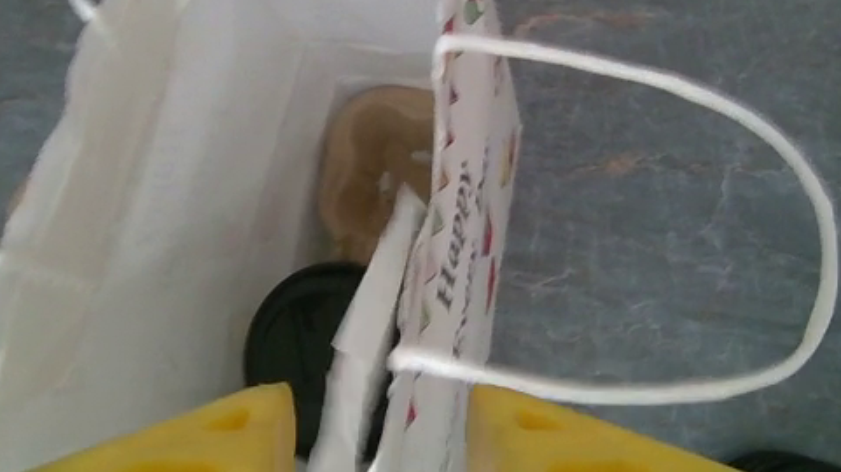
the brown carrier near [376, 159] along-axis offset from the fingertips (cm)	33
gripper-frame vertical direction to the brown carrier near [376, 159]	down
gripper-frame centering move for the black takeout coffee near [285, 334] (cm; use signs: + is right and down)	[-4, 13]
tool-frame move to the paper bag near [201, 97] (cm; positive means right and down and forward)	[-8, 3, 20]
